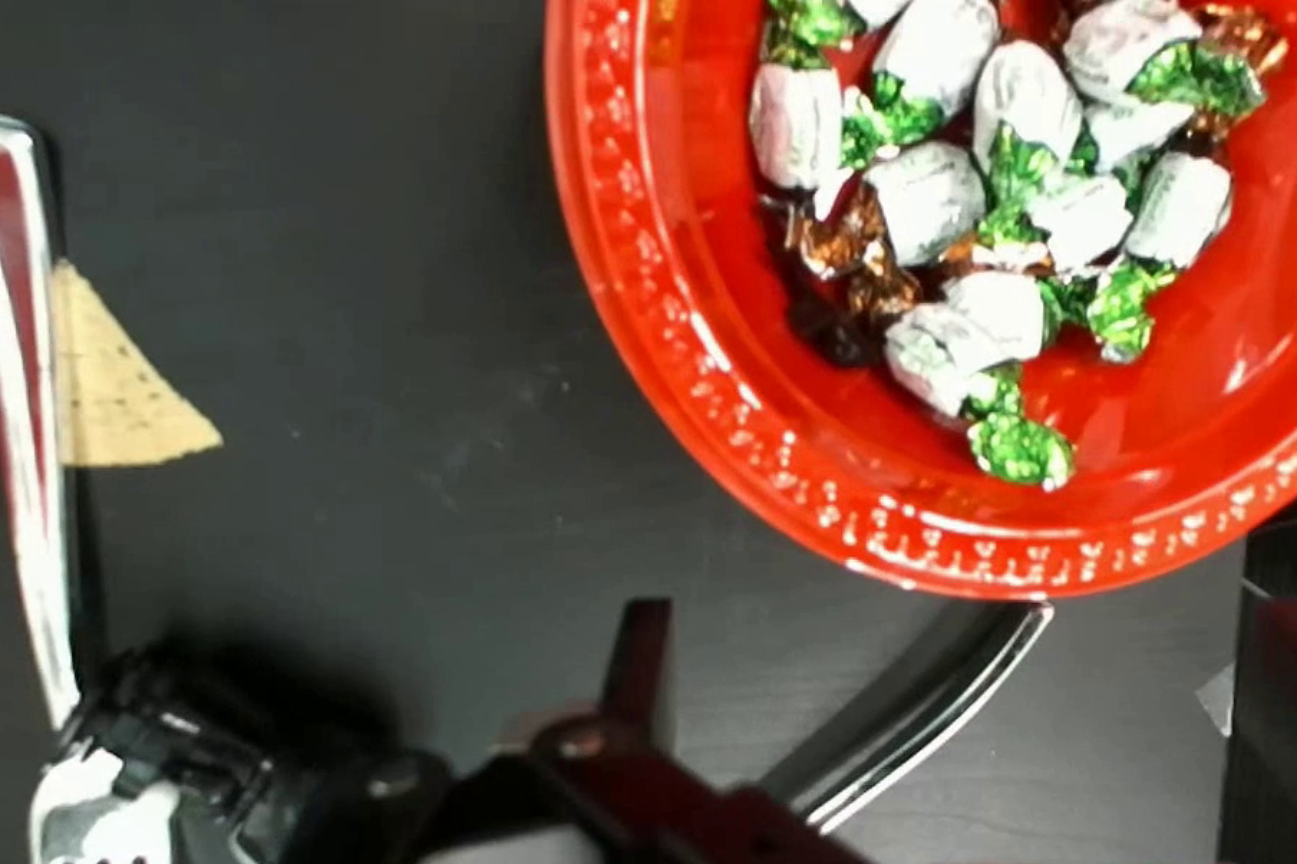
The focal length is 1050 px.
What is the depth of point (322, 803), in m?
0.104
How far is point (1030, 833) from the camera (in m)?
0.272
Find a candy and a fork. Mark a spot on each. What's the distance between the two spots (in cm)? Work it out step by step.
Candy: pixel (937, 76), depth ~ 19.8 cm
Fork: pixel (101, 837), depth ~ 20.9 cm
Gap in the image plane ~ 22.0 cm
Depth gap = 20.9 - 19.8 = 1.1 cm
Distance = sqrt(gap in the image plane**2 + depth gap**2) = sqrt(22.0**2 + 1.1**2) = 22.0 cm
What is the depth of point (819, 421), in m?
0.180
